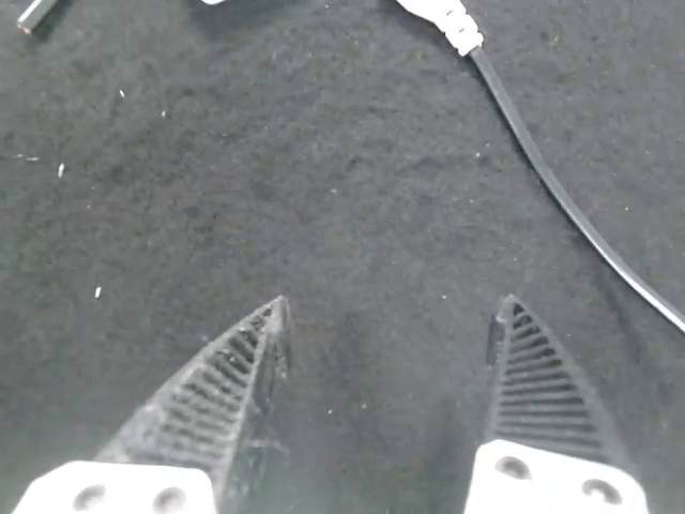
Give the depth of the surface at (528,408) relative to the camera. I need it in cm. 9.0
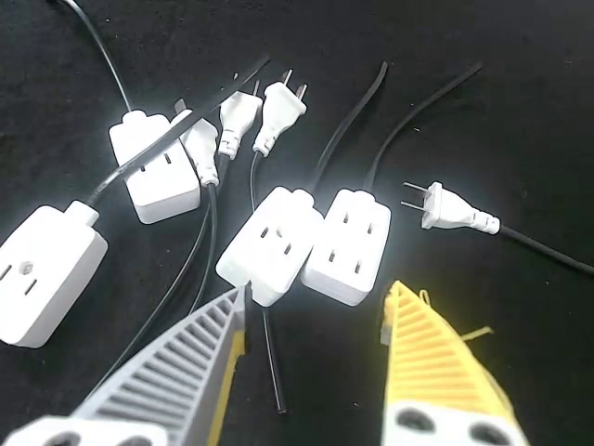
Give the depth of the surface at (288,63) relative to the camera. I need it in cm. 27.2
